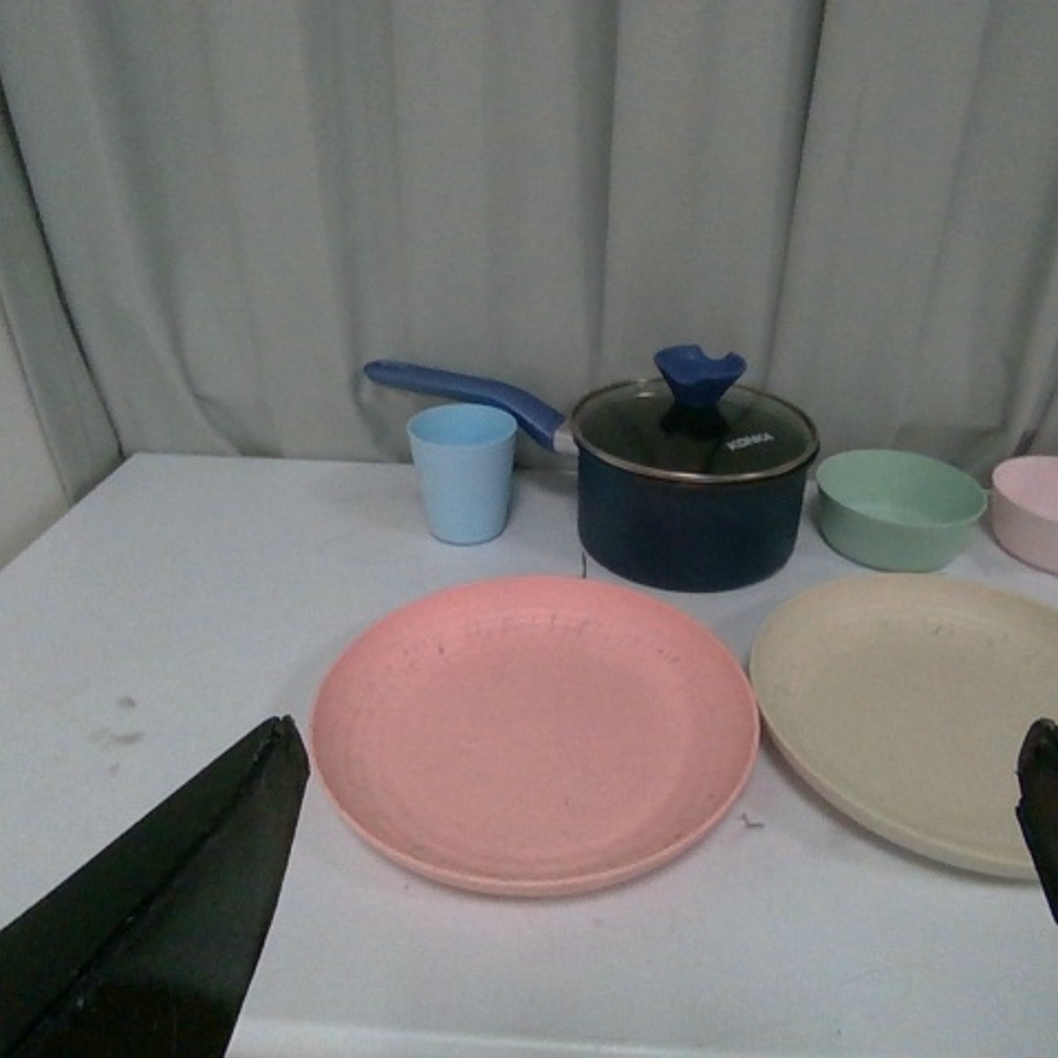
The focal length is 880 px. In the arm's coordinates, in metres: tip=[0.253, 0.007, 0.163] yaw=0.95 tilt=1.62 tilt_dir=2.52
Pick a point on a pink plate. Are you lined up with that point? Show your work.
Pink plate: pixel (536, 730)
Going straight down, the gripper lands: below the image
Offset right in the image ≈ -0.014 m
Offset up in the image ≈ 0.291 m
Image right, in the arm's axes = (cos(yaw), sin(yaw)) = (cos(0.95), sin(0.95)) = (0.582, 0.813)
Image up, in the arm's axes = (-sin(yaw), cos(yaw)) = (-0.813, 0.582)
Move = offset right · image right + offset up · image up = -0.014 · (0.582, 0.813) + 0.291 · (-0.813, 0.582) = (-0.245, 0.158) m
New position = tip + move = (0.253, 0.007) + (-0.245, 0.158) = (0.008, 0.165) m
Distance to move = √((-0.245)² + 0.158²) = 0.292 m
Lined up (within 0.02 m)? 0.292 ≥ 0.02, so no
